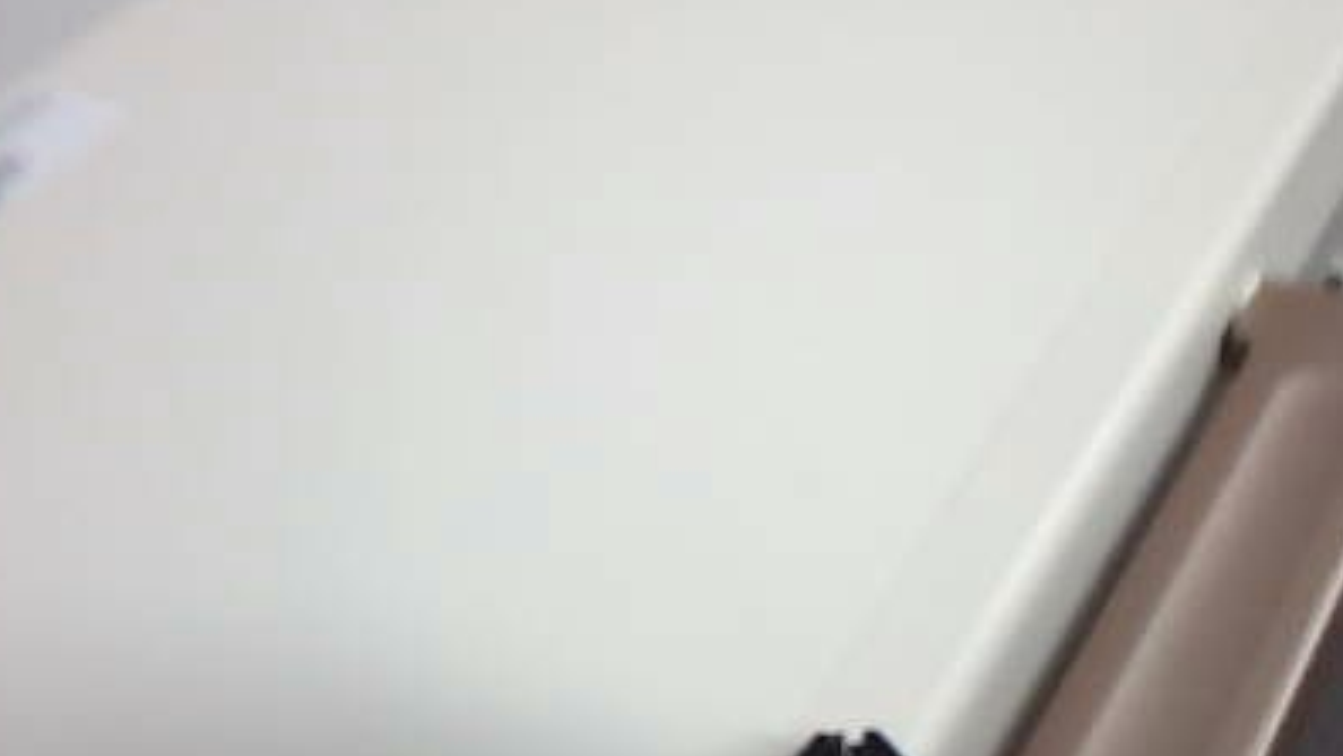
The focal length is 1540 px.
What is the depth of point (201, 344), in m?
0.20
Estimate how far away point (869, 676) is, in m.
0.15
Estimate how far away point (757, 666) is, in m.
0.15
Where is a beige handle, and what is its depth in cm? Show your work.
Pixel: (1229, 625)
Edges: (1124, 565), (1314, 654)
Apparent span = √((1314 - 1124)² + (654 - 565)²) = 210 px
Physical span ≈ 2.3 cm
Depth = focal length · physical span / apparent span = 1540 · 2.3 / 210 = 16.9 cm
